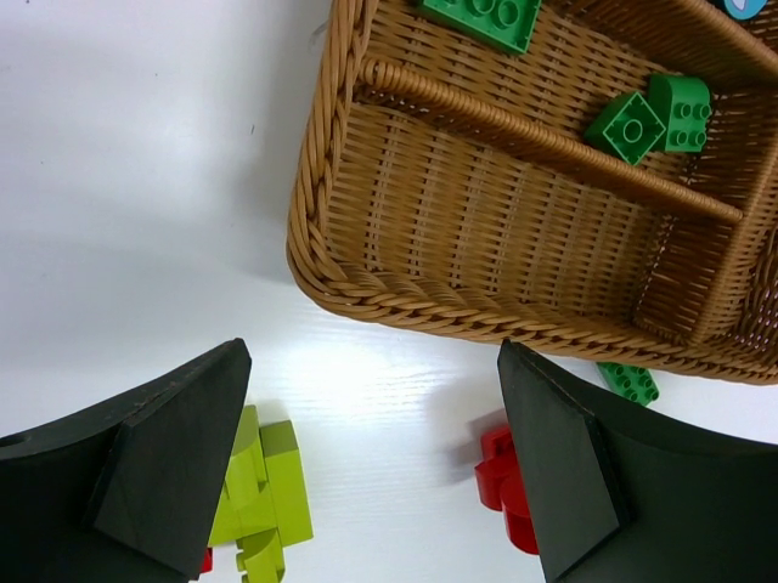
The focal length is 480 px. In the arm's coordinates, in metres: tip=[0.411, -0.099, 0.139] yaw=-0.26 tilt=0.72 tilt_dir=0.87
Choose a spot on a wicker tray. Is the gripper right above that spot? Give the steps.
Wicker tray: pixel (457, 213)
Where the gripper would land: (324, 302)
Gap right in the image ~ 0.093 m
Gap up in the image ~ 0.032 m
Image right, in the arm's axes = (cos(yaw), sin(yaw)) = (cos(-0.26), sin(-0.26)) = (0.966, -0.257)
Image up, in the arm's axes = (-sin(yaw), cos(yaw)) = (0.257, 0.966)
Move = gap right * image right + gap up * image up = 0.093 * (0.966, -0.257) + 0.032 * (0.257, 0.966) = (0.098, 0.007) m
New position = tip + move = (0.411, -0.099) + (0.098, 0.007) = (0.509, -0.092) m
Distance to move = sqrt(0.098**2 + 0.007**2) = 0.098 m
Lined up (within 0.02 m)? 0.098 >= 0.02, so no
